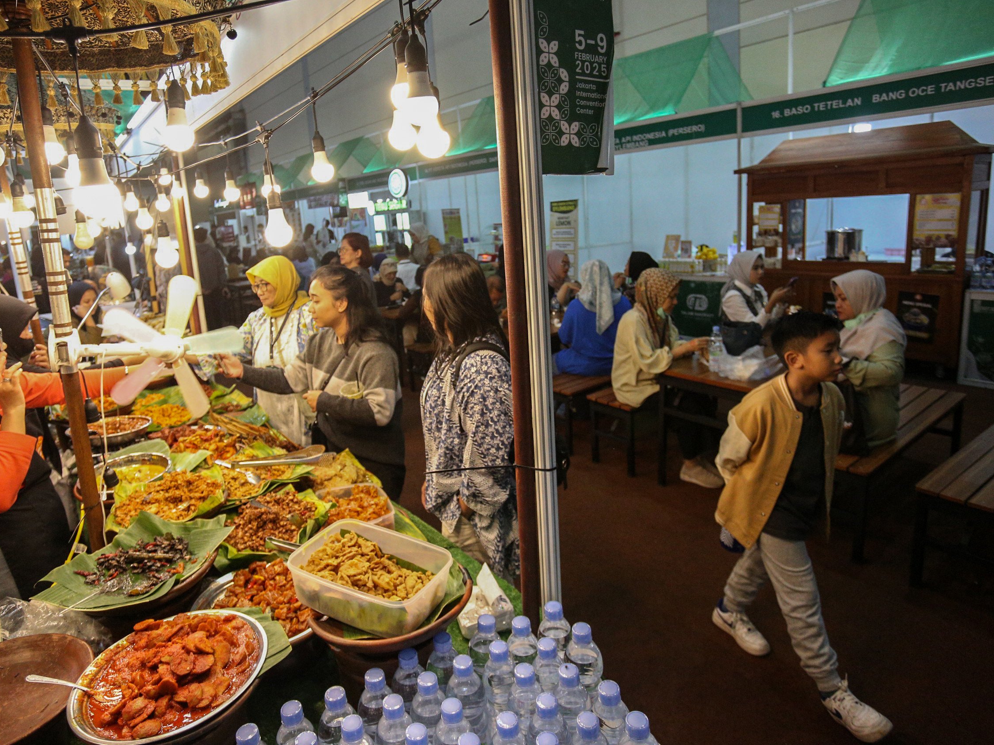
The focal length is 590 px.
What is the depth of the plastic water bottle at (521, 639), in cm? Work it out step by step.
Edge pixels: (521, 615), (521, 662)
Actual size ≈ 11.7 cm
Size in pixels = 662 - 615 = 47 px
Distance = focal length × actual size / size in pixels = 590 × 11.7 / 47 = 146.9 cm
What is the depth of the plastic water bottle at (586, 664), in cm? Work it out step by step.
Edge pixels: (572, 626), (596, 687)
Actual size ≈ 16.6 cm
Size in pixels = √((596 - 572)² + (687 - 626)²) = 66 px
Distance = focal length × actual size / size in pixels = 590 × 16.6 / 66 = 148.4 cm
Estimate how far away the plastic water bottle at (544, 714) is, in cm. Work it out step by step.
Edge pixels: (542, 692), (563, 741)
Actual size ≈ 10.9 cm
Size in pixels = √((563 - 542)² + (741 - 692)²) = 53 px
Distance = focal length × actual size / size in pixels = 590 × 10.9 / 53 = 121.3 cm
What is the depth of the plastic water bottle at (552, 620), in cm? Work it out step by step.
Edge pixels: (559, 601), (559, 646)
Actual size ≈ 11.8 cm
Size in pixels = 646 - 601 = 45 px
Distance = focal length × actual size / size in pixels = 590 × 11.8 / 45 = 154.7 cm
